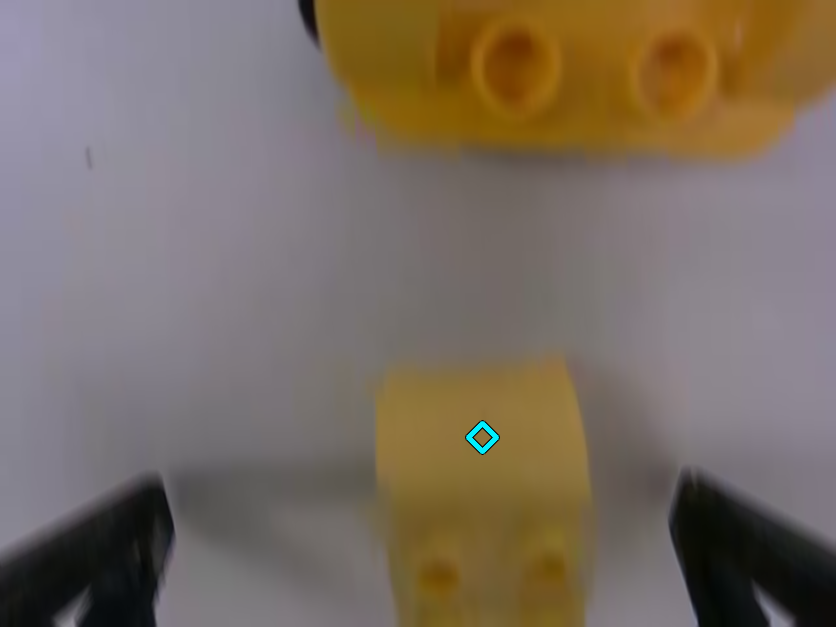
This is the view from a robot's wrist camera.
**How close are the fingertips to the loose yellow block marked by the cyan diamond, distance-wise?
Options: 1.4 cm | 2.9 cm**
2.9 cm

